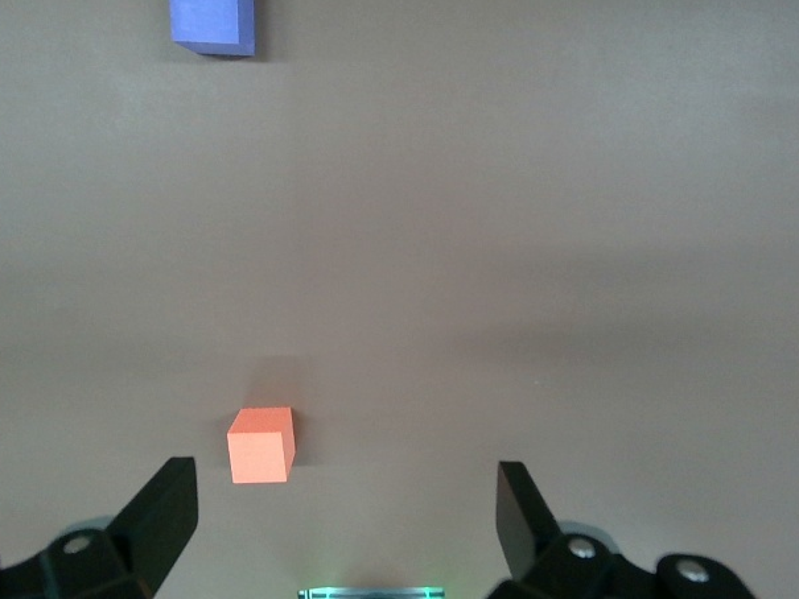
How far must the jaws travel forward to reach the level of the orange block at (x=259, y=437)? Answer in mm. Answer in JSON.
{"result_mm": 379}

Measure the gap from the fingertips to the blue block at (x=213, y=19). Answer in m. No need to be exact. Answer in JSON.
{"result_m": 0.43}

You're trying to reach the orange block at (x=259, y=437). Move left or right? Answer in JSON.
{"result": "left"}

